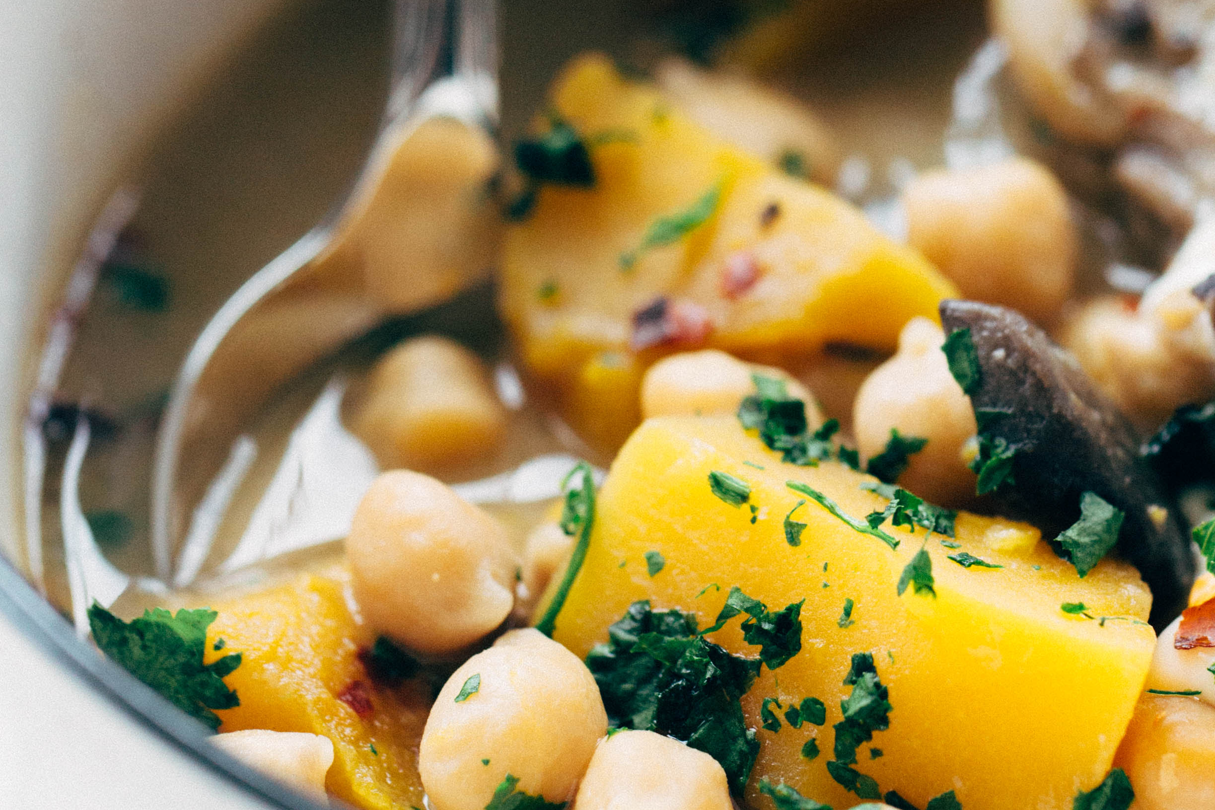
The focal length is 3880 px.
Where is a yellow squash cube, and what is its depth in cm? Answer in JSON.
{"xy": [904, 608], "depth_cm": 21.6}
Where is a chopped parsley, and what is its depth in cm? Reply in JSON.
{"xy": [582, 537], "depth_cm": 22.6}
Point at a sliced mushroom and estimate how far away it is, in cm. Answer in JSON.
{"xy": [1067, 445], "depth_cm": 22.4}
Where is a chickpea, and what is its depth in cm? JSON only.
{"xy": [510, 740], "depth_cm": 21.4}
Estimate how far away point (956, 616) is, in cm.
21.5
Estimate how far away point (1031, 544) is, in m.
0.23
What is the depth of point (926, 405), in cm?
22.9
